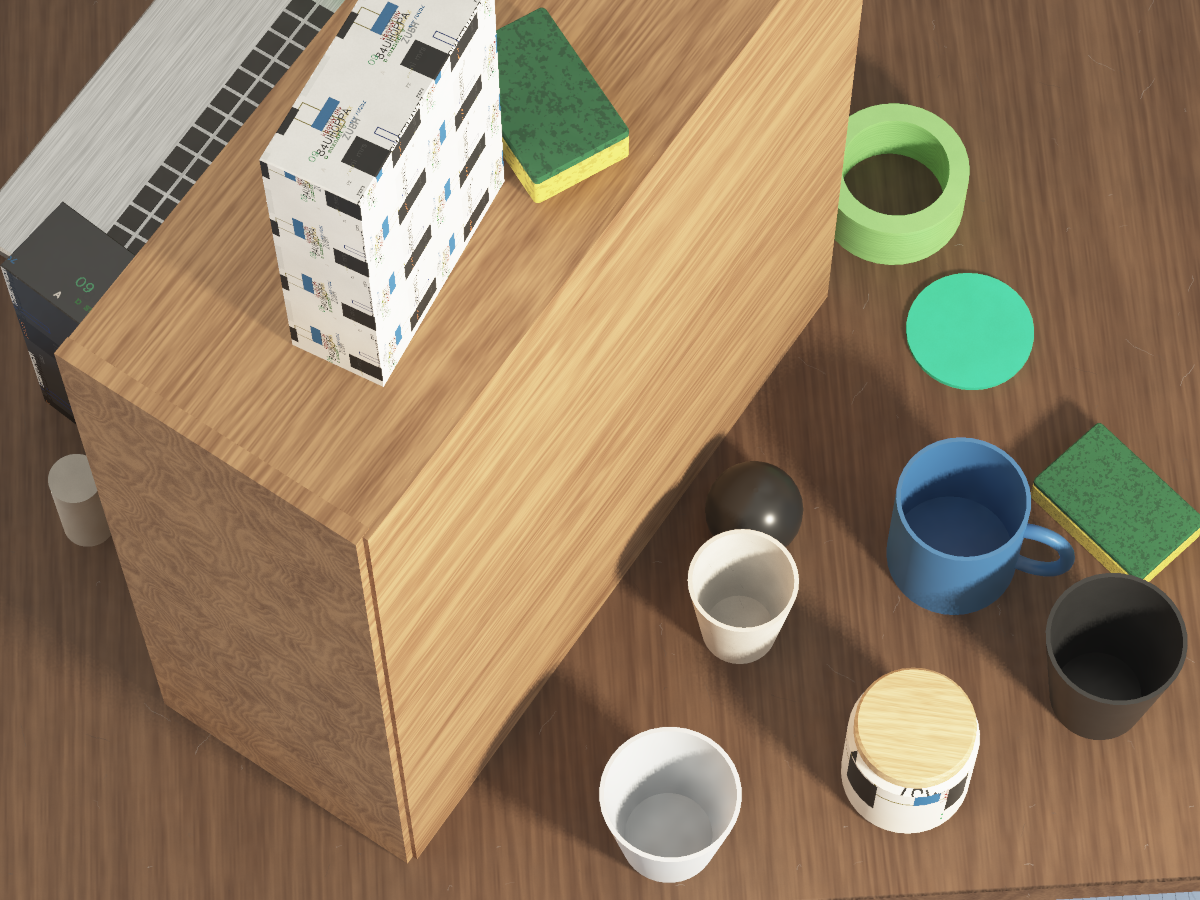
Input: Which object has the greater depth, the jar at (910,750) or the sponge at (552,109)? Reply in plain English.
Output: Depth comparison of the jar at (910,750) and the sponge at (552,109): the farther is the jar.
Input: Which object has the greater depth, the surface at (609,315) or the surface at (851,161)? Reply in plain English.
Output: Depth comparison of the surface at (609,315) and the surface at (851,161): the farther is the surface at (851,161).
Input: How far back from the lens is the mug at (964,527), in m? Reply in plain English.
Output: Looking through the camera, the mug at (964,527) is about 2.53 meters away.
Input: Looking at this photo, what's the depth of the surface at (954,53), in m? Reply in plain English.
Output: The distance between the lens and the surface at (954,53) is 2.69 meters.
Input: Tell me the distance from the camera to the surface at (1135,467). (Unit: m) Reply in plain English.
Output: From the lens, the surface at (1135,467) is about 2.52 meters away.
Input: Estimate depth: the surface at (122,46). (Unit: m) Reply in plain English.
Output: The depth of the surface at (122,46) is 2.68 meters.
